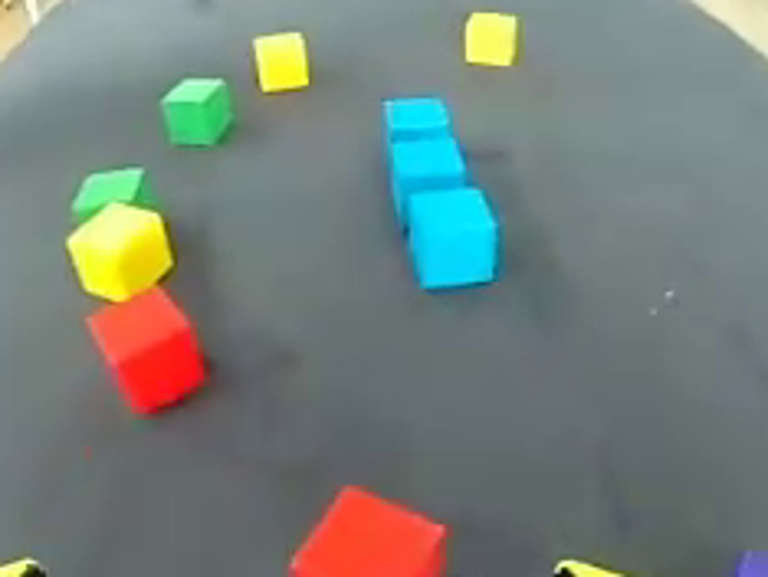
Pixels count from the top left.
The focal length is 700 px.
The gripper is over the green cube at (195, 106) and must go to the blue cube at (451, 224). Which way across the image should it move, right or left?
Right.
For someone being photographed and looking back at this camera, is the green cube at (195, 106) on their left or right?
Right.
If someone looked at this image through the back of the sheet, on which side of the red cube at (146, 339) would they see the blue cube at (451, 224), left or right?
Left.
